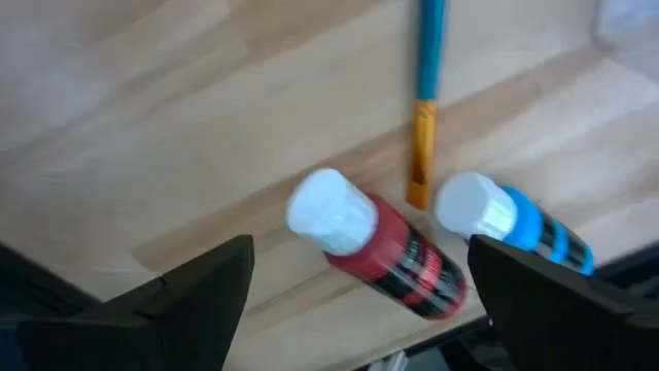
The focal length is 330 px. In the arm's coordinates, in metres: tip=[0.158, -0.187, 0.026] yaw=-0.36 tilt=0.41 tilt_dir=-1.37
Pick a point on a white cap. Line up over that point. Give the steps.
White cap: at (333, 211)
Where the gripper would land: (352, 217)
Offset right in the image ≈ -0.007 m
Offset up in the image ≈ 0.004 m
Image right, in the arm's axes = (cos(yaw), sin(yaw)) = (cos(-0.36), sin(-0.36)) = (0.936, -0.352)
Image up, in the arm's axes = (-sin(yaw), cos(yaw)) = (0.352, 0.936)
Move = offset right * image right + offset up * image up = -0.007 * (0.936, -0.352) + 0.004 * (0.352, 0.936) = (-0.005, 0.006) m
Target = tip + move = (0.158, -0.187) + (-0.005, 0.006) = (0.153, -0.181) m
Length of the move = sqrt((-0.005)^2 + 0.006^2) = 0.008 m
Lined up before the move (within 0.02 m)? 0.008 < 0.02, so yes
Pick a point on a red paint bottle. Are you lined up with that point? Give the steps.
Red paint bottle: at (374, 246)
Where the gripper would land: (352, 217)
Offset right in the image ≈ 0.008 m
Offset up in the image ≈ -0.013 m
Image right, in the arm's axes = (cos(yaw), sin(yaw)) = (cos(-0.36), sin(-0.36)) = (0.936, -0.352)
Image up, in the arm's axes = (-sin(yaw), cos(yaw)) = (0.352, 0.936)
Move = offset right * image right + offset up * image up = 0.008 * (0.936, -0.352) + (-0.013) * (0.352, 0.936) = (0.003, -0.015) m
Target = tip + move = (0.158, -0.187) + (0.003, -0.015) = (0.161, -0.202) m
Length of the move = sqrt(0.003^2 + (-0.015)^2) = 0.015 m
Lined up (within 0.02 m)? 0.015 < 0.02, so yes
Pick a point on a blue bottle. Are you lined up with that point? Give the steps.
Blue bottle: at (481, 207)
Where the gripper would land: (352, 217)
Offset right in the image ≈ 0.055 m
Offset up in the image ≈ -0.007 m (measured in the arm's xy plane; from this camera angle, the point appears above the landing spot)
Image right, in the arm's axes = (cos(yaw), sin(yaw)) = (cos(-0.36), sin(-0.36)) = (0.936, -0.352)
Image up, in the arm's axes = (-sin(yaw), cos(yaw)) = (0.352, 0.936)
Move = offset right * image right + offset up * image up = 0.055 * (0.936, -0.352) + (-0.007) * (0.352, 0.936) = (0.049, -0.026) m
Target = tip + move = (0.158, -0.187) + (0.049, -0.026) = (0.207, -0.213) m
Length of the move = sqrt(0.049^2 + (-0.026)^2) = 0.055 m
Lined up (within 0.02 m)? 0.055 >= 0.02, so no
